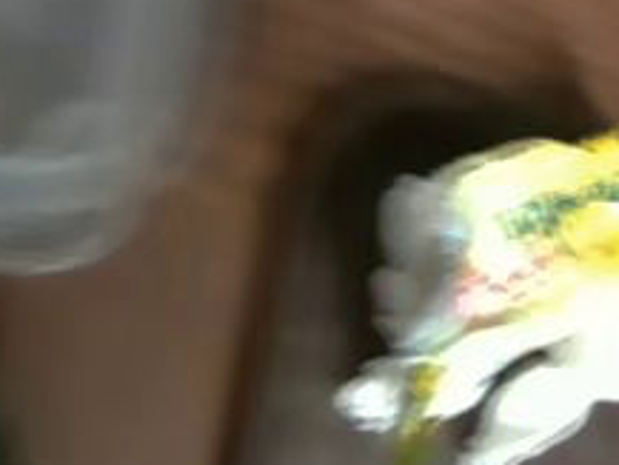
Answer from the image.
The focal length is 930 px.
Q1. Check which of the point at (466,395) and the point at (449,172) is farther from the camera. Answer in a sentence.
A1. The farther one is the point at (466,395).

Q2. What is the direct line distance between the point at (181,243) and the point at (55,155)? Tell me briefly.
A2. ~4.1cm

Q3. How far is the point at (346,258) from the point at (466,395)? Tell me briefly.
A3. Looks like 5.3cm.

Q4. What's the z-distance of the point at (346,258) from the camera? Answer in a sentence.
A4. It's 27.6cm away.

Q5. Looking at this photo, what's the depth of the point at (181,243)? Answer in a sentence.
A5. It's roughly 26.2cm from the lens.

